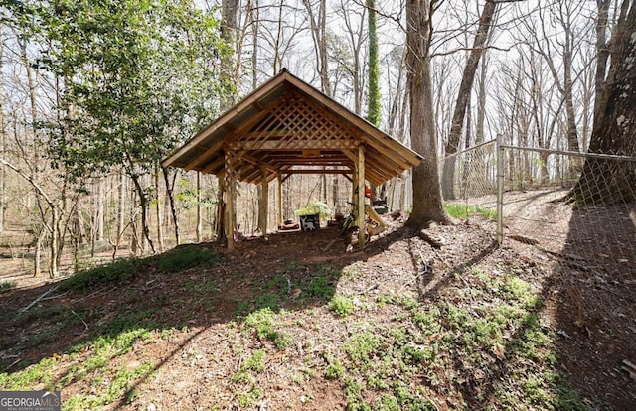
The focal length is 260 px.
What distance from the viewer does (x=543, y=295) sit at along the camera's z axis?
10.4 ft

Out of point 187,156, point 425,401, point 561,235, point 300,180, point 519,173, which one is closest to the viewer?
point 425,401

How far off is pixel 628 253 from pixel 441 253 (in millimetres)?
2271

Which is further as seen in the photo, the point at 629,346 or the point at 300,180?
the point at 300,180

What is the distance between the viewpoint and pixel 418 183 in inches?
221

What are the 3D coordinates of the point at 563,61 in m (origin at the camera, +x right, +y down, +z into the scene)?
(12.72, -7.48, 13.62)

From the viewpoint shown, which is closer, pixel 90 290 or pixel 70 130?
pixel 90 290

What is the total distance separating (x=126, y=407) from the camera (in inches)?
84.3

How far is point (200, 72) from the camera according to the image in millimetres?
6480

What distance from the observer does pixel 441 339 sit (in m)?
2.73

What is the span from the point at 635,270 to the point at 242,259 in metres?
5.65

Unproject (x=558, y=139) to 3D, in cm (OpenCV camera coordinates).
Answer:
(1638, -449, 1789)

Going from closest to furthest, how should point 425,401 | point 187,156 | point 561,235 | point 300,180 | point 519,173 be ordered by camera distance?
point 425,401 → point 561,235 → point 187,156 → point 519,173 → point 300,180

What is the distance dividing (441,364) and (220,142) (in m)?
4.94

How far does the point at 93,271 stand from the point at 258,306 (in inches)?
125

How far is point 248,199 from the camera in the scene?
594 inches

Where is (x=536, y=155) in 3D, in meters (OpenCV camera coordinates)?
(7.37, -1.70, 8.90)

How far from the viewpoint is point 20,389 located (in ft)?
7.72

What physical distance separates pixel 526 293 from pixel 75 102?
808 cm

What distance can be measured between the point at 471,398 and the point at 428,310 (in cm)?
98

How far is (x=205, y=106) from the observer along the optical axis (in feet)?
21.7

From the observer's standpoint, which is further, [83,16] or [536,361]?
[83,16]

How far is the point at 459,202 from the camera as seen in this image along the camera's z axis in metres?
7.18
